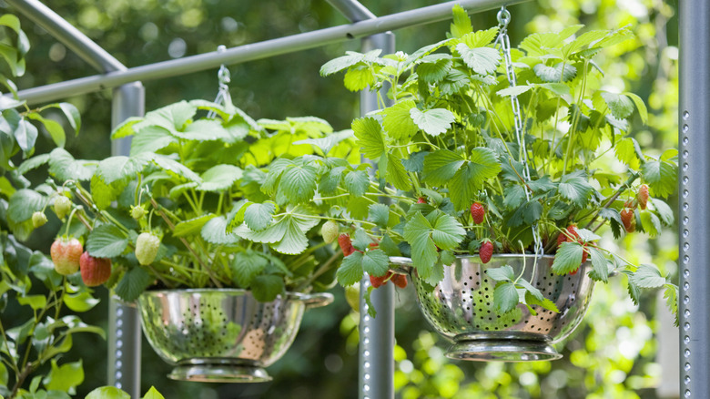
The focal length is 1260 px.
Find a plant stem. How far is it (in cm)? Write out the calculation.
Pixel: (187, 244)
Endpoints: (150, 199), (221, 287)
Size in the image = sqrt((221 - 150)^2 + (287 - 199)^2) = 113 px
True size: about 17.2 cm
Distance from the camera = focal length * true size / size in the image = 1260 * 17.2 / 113 = 191.8 cm
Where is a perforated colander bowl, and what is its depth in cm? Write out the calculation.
Pixel: (510, 328)
Endpoints: (419, 306), (584, 312)
Size in the image = sqrt((584 - 419)^2 + (312 - 306)^2) = 165 px
True size: about 21.3 cm
Distance from the camera = focal length * true size / size in the image = 1260 * 21.3 / 165 = 162.7 cm
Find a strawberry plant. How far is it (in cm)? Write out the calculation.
Pixel: (489, 160)
Endpoints: (274, 164), (674, 157)
Size in the image = sqrt((674 - 274)^2 + (164 - 157)^2) = 400 px
True size: about 51.9 cm
Distance from the camera = focal length * true size / size in the image = 1260 * 51.9 / 400 = 163.5 cm
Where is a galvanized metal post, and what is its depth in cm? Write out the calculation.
Pixel: (121, 312)
Endpoints: (126, 85), (126, 391)
Size in the image = 391 - 85 = 306 px
True size: about 52.0 cm
Distance from the camera = focal length * true size / size in the image = 1260 * 52.0 / 306 = 214.1 cm
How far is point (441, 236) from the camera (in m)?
1.530
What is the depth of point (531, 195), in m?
1.601
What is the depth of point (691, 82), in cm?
148.9
